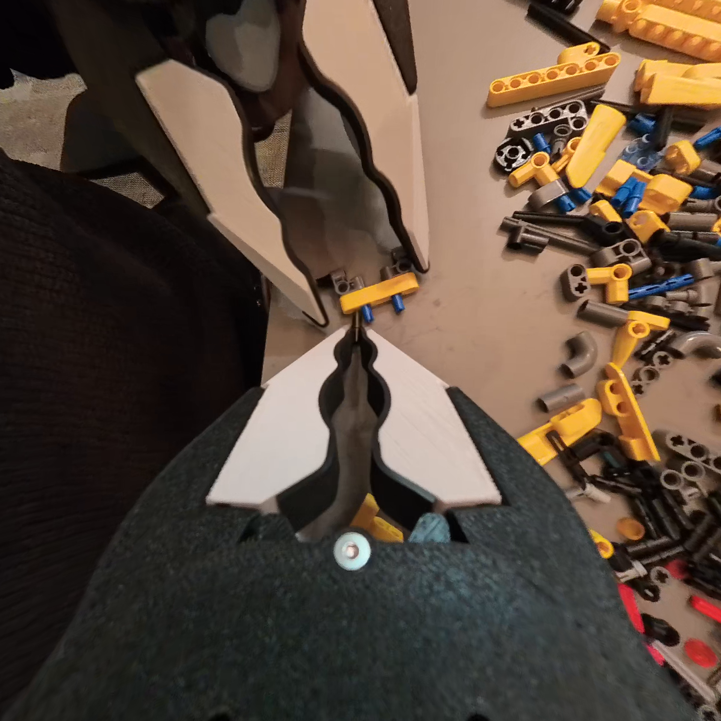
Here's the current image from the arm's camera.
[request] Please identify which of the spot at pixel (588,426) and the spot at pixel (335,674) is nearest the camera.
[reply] the spot at pixel (335,674)
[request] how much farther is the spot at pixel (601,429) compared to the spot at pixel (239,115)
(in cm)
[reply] 3.0cm
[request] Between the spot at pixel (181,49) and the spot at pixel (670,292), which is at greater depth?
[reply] the spot at pixel (670,292)
